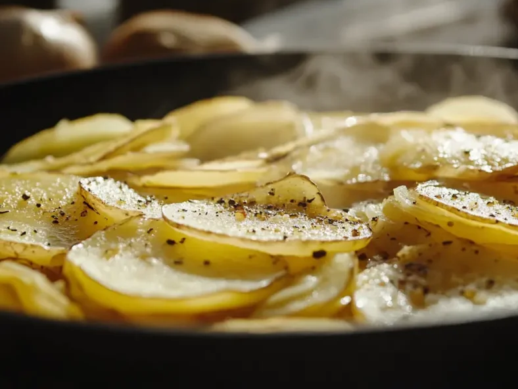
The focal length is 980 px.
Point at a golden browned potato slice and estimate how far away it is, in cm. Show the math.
Location: (166, 271)
Endpoints: (65, 265), (281, 279)
Size in pixels = √((281 − 65)² + (279 − 265)²) = 216 px
True size ≈ 6.2 cm
Depth = focal length × true size ÷ size in pixels = 980 × 6.2 ÷ 216 = 28.1 cm
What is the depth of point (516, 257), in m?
0.296
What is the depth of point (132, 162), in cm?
35.2
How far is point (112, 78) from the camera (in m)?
0.420
